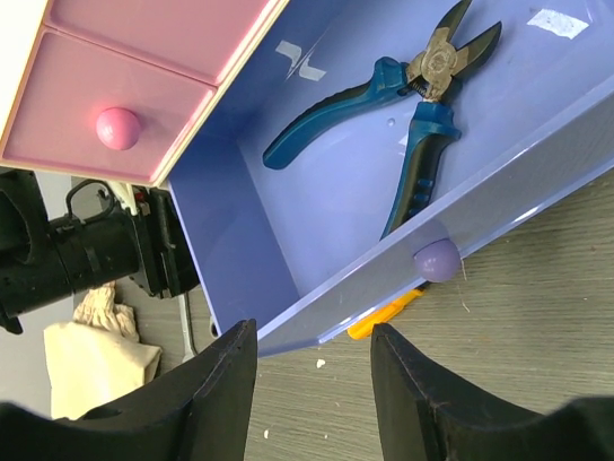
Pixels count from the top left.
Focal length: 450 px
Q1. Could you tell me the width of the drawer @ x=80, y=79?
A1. Just about 73 millimeters.

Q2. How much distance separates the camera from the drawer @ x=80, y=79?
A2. Somewhere near 183 millimeters.

